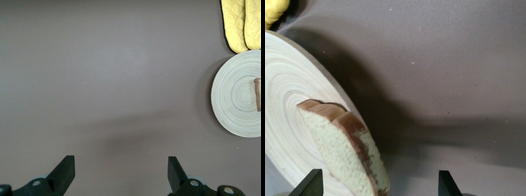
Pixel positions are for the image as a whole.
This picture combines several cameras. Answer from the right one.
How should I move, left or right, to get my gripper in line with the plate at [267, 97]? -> Left
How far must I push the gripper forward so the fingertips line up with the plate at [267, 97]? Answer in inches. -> Approximately 6.0 in
